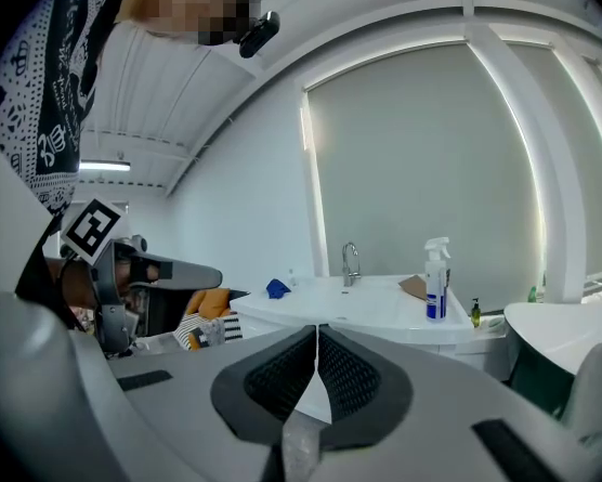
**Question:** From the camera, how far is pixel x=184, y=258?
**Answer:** approximately 9.4ft

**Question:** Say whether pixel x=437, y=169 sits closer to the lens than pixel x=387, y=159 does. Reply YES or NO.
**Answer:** YES

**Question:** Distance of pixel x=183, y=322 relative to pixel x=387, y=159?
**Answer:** approximately 7.9ft

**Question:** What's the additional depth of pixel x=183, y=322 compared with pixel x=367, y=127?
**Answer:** approximately 1.6ft

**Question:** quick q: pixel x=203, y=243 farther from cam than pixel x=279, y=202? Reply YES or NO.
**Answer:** YES

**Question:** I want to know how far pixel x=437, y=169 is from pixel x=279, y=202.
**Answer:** approximately 3.8ft

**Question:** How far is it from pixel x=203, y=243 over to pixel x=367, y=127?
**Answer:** approximately 8.1ft

